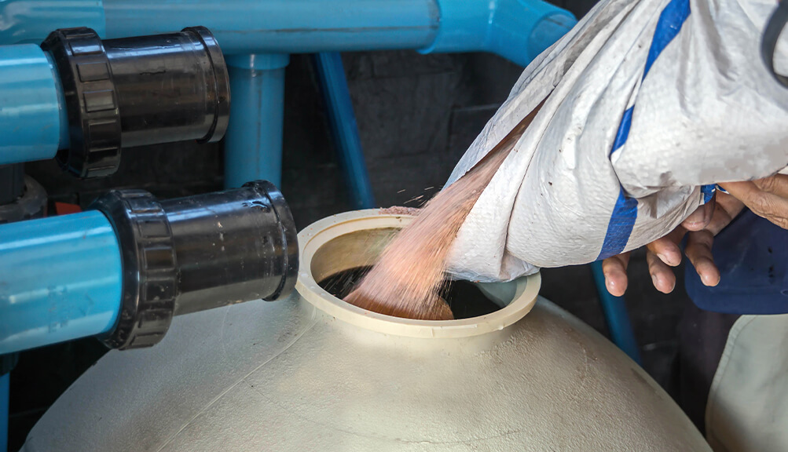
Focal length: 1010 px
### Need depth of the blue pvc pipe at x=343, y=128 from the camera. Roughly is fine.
133 centimetres or so.

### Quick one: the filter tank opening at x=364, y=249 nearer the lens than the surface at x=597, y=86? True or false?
False.

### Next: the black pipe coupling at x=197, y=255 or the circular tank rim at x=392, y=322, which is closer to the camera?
The black pipe coupling, by the look of it.

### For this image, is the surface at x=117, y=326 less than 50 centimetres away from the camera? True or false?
False.

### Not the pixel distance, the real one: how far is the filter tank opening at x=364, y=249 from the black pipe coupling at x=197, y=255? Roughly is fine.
It's about 38 centimetres.

